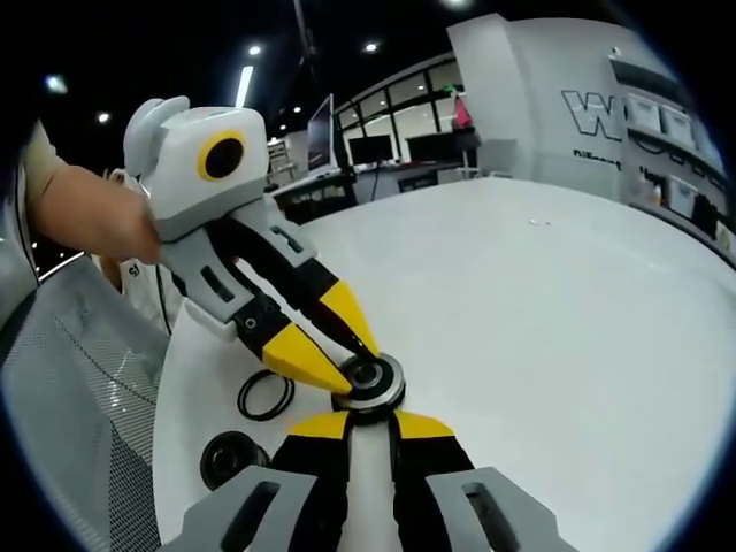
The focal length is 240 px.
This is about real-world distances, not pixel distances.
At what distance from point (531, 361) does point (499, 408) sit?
0.045 metres

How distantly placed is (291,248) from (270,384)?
3.94 inches

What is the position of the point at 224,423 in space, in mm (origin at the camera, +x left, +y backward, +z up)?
(103, -129, -94)

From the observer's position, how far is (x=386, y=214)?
1.641ft

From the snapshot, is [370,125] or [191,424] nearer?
[191,424]

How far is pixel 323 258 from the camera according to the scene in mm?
349

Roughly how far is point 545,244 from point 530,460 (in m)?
0.290

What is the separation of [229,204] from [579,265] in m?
0.346

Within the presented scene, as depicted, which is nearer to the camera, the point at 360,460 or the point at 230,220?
the point at 360,460

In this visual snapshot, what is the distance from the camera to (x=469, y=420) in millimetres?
112

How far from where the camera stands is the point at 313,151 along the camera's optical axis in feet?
2.453

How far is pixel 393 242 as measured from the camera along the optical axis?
1.146ft

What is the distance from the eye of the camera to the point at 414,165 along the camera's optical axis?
198.7 centimetres

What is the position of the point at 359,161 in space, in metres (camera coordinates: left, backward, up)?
(0.124, -2.238, 1.324)

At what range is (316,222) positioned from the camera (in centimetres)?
56.5

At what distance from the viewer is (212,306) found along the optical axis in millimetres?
100

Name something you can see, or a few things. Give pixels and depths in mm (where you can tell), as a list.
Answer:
- loose ring (267, 395)
- wheel (368, 377): 129 mm
